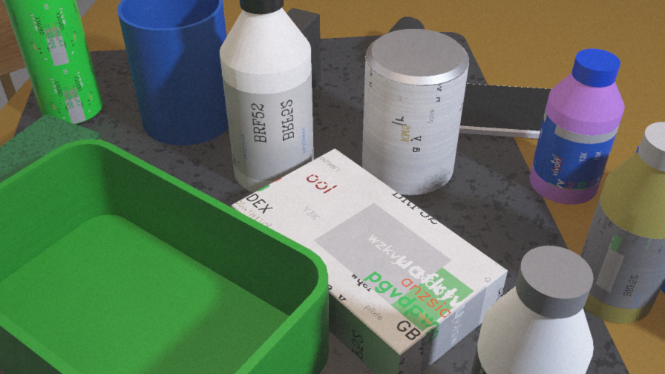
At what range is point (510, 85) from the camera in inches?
26.56

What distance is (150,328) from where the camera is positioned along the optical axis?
0.456 m

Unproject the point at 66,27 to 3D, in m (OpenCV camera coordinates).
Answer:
(-0.213, -0.128, 0.567)

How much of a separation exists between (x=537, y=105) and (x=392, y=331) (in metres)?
0.311

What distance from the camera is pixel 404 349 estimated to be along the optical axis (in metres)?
0.400

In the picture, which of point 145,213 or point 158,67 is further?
point 158,67

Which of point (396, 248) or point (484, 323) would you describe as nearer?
point (484, 323)

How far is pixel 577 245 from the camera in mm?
517

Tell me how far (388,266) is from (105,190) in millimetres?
220

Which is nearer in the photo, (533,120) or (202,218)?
(202,218)

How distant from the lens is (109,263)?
49.8 cm

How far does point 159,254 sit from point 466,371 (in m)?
0.227

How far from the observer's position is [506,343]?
31.5cm

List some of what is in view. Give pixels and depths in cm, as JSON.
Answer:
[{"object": "box", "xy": [381, 263], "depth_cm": 44.8}, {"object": "bottle", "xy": [578, 130], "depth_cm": 50.3}, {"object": "mug", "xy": [177, 67], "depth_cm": 55.3}, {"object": "can", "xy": [413, 109], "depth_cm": 49.6}]

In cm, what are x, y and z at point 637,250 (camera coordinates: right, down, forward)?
(18.1, 3.8, 41.9)

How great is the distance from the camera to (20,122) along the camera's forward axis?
629 millimetres

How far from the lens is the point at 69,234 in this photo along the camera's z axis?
1.705 feet

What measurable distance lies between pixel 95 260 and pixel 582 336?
1.102ft
